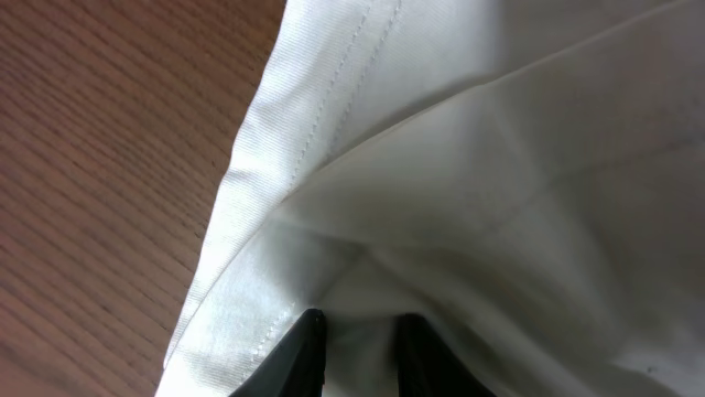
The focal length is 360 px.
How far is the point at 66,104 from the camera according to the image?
0.329 ft

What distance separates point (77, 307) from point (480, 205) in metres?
0.13

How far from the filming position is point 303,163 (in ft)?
0.30

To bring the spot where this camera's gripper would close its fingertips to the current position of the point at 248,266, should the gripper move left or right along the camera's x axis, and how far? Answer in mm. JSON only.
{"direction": "left", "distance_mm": 29}

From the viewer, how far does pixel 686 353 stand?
8.7 centimetres

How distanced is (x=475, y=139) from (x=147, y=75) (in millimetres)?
87

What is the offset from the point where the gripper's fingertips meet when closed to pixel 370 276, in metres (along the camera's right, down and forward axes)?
(0.005, -0.014, -0.002)

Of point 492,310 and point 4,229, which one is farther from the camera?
point 4,229

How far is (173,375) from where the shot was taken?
0.11 meters

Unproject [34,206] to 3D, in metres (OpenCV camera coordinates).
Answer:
(-0.099, 0.002, 0.109)

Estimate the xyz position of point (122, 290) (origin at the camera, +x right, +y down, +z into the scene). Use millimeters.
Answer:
(-73, 29, 111)

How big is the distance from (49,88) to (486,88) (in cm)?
11.8

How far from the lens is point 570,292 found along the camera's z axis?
0.288 feet

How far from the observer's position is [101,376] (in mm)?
119

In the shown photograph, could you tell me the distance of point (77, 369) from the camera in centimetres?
12.0

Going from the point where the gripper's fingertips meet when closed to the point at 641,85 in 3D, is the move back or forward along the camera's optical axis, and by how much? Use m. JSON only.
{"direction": "back", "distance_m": 0.017}

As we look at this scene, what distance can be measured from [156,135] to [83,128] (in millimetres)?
23

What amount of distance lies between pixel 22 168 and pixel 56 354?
6.3 cm

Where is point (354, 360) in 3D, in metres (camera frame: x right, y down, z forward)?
(0.000, 0.044, 0.097)

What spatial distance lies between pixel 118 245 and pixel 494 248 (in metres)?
0.11

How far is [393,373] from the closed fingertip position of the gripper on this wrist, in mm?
18

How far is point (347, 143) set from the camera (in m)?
0.09

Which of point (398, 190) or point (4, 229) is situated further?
point (4, 229)

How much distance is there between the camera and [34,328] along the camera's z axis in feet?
0.39
